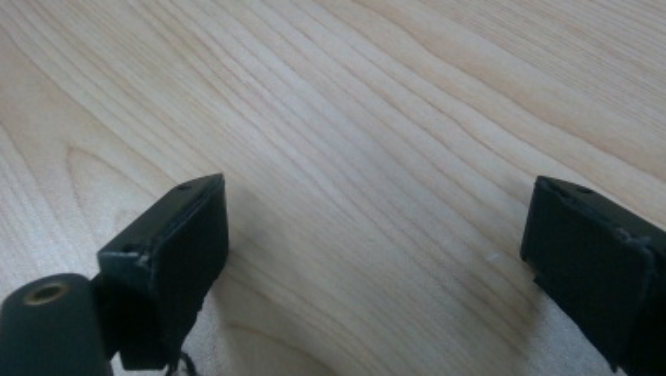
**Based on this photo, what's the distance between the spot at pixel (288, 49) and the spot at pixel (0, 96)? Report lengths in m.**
0.11

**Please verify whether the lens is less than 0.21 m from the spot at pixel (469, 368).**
Yes.

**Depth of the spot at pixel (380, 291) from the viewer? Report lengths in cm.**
11

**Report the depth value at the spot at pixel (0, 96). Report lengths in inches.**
5

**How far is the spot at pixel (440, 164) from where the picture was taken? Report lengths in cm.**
13

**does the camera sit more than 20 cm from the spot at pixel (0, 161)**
No.

